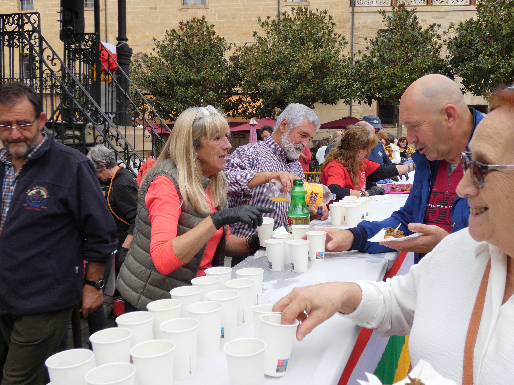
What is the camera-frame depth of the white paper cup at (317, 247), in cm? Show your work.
Opposite edges: (316, 230), (316, 261)
Physical size parallel to the image plane ≈ 18.9 cm
Apparent size = 261 - 230 = 31 px
Focal length ≈ 380 px
Depth = focal length × physical size / apparent size = 380 × 18.9 / 31 = 231.7 cm
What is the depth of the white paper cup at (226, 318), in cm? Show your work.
Opposite edges: (218, 290), (234, 338)
Physical size parallel to the image plane ≈ 17.9 cm
Apparent size = √((234 - 218)² + (338 - 290)²) = 51 px
Depth = focal length × physical size / apparent size = 380 × 17.9 / 51 = 133.4 cm
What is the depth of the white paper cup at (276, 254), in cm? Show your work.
Opposite edges: (274, 238), (275, 271)
Physical size parallel to the image plane ≈ 18.6 cm
Apparent size = √((275 - 274)² + (271 - 238)²) = 33 px
Depth = focal length × physical size / apparent size = 380 × 18.6 / 33 = 214.2 cm
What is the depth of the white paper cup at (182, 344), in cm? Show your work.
Opposite edges: (179, 318), (179, 379)
Physical size parallel to the image plane ≈ 18.2 cm
Apparent size = 379 - 318 = 61 px
Depth = focal length × physical size / apparent size = 380 × 18.2 / 61 = 113.4 cm
